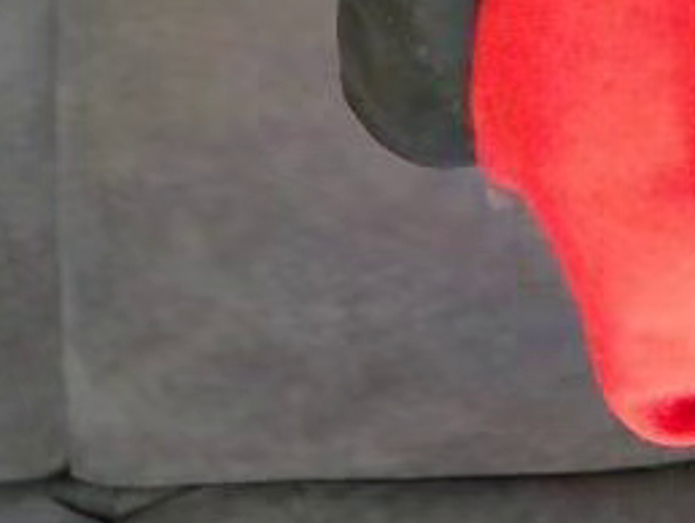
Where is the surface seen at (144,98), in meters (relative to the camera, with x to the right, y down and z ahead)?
(-0.081, -0.066, 0.445)

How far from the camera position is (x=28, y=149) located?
0.469m

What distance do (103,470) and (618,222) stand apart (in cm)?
65.1

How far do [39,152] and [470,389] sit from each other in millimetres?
264

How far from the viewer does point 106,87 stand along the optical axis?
0.445 m

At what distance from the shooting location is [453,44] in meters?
0.065

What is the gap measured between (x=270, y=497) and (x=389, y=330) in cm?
19.1

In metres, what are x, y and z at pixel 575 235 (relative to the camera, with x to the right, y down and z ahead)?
(0.013, -0.001, 0.062)

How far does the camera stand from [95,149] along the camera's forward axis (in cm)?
46.8

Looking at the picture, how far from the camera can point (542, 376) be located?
59.5 centimetres

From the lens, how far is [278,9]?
413 millimetres

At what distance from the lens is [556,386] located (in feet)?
1.984

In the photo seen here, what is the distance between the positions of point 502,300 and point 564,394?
4.36 inches

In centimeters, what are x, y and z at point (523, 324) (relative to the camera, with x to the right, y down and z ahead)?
(9.3, 3.4, 55.3)

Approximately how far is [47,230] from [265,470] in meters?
0.234

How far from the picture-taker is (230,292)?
52.5 cm

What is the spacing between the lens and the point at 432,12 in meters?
0.064

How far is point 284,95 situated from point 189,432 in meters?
0.262
